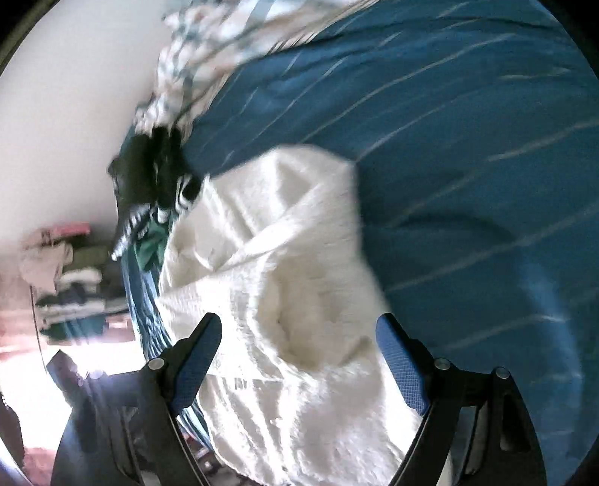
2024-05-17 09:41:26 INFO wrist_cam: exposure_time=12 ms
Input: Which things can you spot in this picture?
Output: White cloth, blue striped sheet, checked cloth, black fabric items, stacked clothes, gripper fingers
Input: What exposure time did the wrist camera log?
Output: 12 ms
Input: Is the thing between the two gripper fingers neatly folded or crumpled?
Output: It is crumpled.
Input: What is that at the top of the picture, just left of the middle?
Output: It is a pale cloth with a checked pattern.
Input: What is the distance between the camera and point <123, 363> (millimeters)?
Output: 1585
